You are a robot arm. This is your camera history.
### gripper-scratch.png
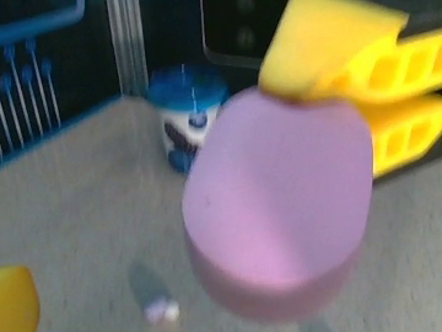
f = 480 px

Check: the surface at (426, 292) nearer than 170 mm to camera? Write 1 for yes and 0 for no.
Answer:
0
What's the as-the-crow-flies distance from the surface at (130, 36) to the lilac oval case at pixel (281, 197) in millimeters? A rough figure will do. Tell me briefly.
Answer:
About 777 mm, straight-line.
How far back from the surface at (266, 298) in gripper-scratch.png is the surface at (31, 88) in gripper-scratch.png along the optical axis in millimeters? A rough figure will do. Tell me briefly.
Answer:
Around 603 mm, I think.
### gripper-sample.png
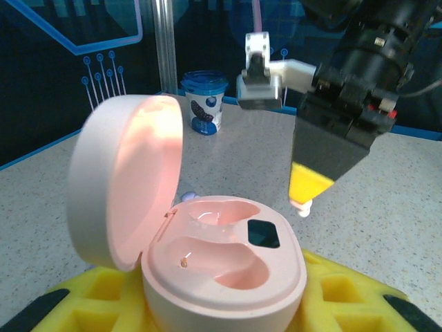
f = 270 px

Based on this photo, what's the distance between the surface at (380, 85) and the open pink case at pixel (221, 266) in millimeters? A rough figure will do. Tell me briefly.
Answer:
Approximately 207 mm.
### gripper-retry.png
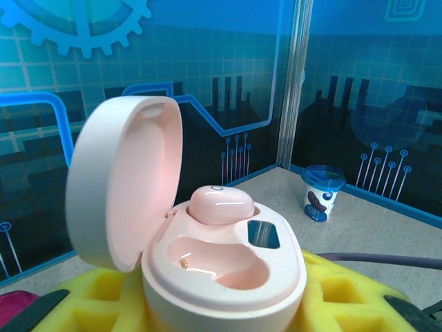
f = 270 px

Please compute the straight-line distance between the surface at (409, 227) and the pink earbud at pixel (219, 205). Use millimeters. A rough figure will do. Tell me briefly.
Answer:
Estimated: 697 mm.
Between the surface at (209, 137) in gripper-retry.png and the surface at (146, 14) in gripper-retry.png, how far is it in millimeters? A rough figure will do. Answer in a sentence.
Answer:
My estimate is 311 mm.
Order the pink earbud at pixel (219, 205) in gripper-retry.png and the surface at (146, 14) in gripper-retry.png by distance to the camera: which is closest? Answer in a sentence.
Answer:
The pink earbud at pixel (219, 205) in gripper-retry.png is nearer the lens.
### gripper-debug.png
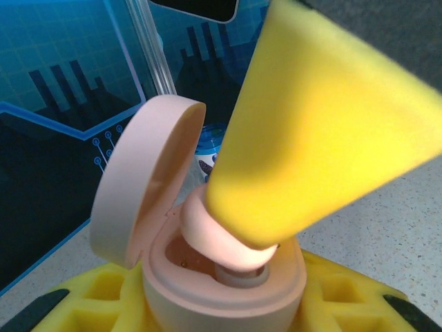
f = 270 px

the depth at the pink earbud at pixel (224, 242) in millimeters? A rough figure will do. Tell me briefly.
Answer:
About 52 mm.
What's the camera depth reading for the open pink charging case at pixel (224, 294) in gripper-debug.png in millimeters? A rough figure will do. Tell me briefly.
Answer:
Depth: 51 mm.
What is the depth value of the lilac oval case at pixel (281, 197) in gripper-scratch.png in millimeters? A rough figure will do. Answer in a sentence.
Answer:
The camera is 100 mm from the lilac oval case at pixel (281, 197) in gripper-scratch.png.
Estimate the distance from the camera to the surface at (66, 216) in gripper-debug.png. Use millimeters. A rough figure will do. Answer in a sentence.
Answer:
I'd estimate 545 mm.
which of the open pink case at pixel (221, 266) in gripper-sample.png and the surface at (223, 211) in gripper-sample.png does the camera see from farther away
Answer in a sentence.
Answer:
It would be the surface at (223, 211) in gripper-sample.png.
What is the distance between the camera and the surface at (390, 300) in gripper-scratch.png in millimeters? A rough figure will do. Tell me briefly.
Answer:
Approximately 383 mm.
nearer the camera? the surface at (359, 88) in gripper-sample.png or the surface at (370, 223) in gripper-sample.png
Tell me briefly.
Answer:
Going with the surface at (359, 88) in gripper-sample.png.
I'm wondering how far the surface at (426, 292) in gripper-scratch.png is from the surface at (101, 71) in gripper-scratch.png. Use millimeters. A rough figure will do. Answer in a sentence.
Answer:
My estimate is 626 mm.
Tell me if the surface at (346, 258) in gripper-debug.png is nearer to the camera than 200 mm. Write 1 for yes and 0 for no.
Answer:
0
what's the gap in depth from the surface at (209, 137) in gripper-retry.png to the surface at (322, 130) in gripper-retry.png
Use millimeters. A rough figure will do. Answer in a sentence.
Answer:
The surface at (322, 130) in gripper-retry.png is 136 mm farther back.
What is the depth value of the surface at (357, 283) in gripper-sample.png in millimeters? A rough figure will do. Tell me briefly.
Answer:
Looks like 64 mm.
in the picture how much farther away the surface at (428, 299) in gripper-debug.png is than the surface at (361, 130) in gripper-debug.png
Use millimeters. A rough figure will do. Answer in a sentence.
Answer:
It's 221 mm farther away.
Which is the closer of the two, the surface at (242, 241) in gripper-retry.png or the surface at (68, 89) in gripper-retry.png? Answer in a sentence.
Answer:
The surface at (242, 241) in gripper-retry.png is closest.
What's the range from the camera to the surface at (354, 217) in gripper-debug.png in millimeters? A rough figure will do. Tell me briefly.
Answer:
About 376 mm.
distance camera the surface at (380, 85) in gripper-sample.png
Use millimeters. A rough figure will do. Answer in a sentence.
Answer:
Its depth is about 207 mm.
